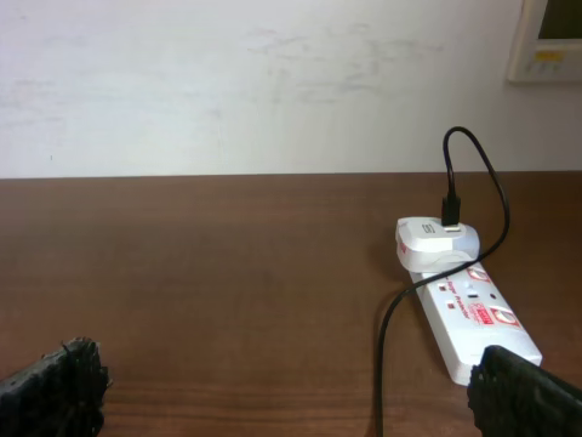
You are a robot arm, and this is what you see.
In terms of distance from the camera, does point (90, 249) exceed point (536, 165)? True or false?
False
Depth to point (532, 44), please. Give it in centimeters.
52.3 cm
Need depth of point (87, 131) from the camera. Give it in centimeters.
59.1 cm
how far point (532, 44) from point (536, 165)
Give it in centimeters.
19.2 cm
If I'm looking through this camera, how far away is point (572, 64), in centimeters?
53.7 cm
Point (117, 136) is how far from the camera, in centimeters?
59.5 cm
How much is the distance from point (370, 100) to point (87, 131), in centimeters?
42.4 cm
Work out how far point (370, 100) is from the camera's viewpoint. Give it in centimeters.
57.1 cm
